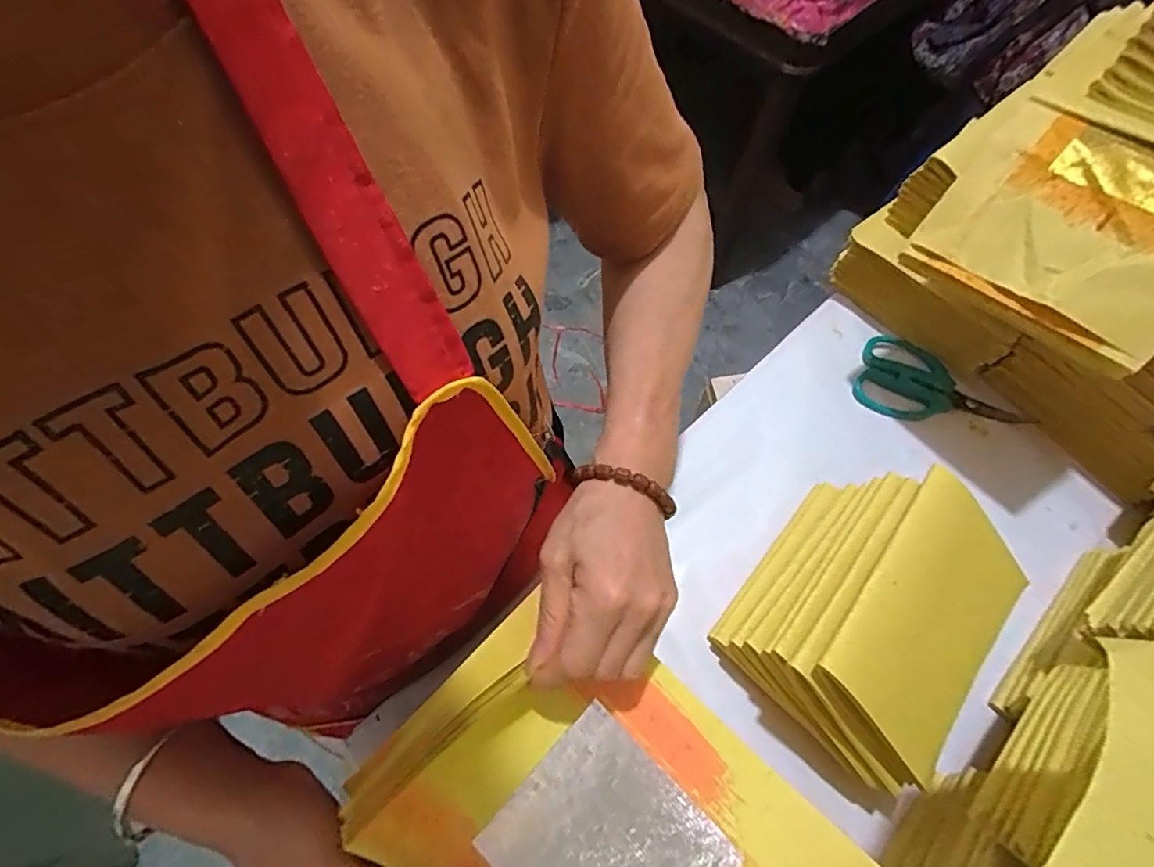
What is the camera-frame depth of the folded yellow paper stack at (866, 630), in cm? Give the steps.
Edges: (971, 493), (800, 726)
Real span across the line of sight: about 19.2 cm
Apparent span = sqrt((971 - 800)^2 + (726 - 493)^2) = 289 px
Focal length: about 560 px
Depth = focal length * real span / apparent span = 560 * 19.2 / 289 = 37.2 cm
